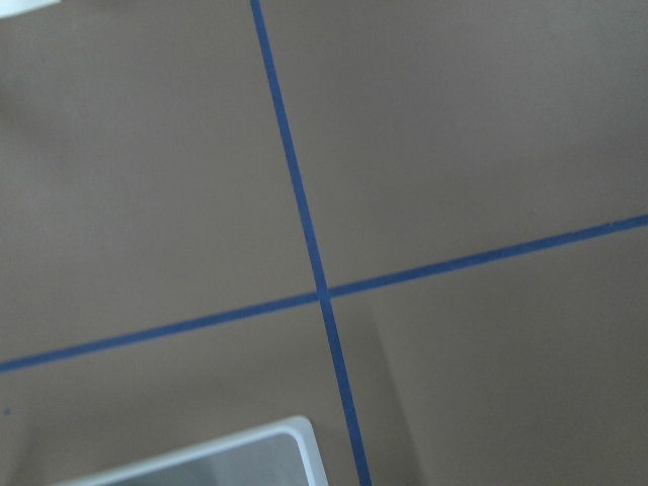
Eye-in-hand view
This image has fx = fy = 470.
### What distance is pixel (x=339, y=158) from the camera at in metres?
0.470

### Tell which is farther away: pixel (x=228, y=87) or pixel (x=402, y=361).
pixel (x=228, y=87)

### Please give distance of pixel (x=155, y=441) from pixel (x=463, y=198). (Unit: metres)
0.365

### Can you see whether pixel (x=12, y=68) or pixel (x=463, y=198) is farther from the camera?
pixel (x=12, y=68)

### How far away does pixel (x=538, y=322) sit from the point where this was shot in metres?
0.421

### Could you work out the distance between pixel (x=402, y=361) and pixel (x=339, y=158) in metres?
0.205

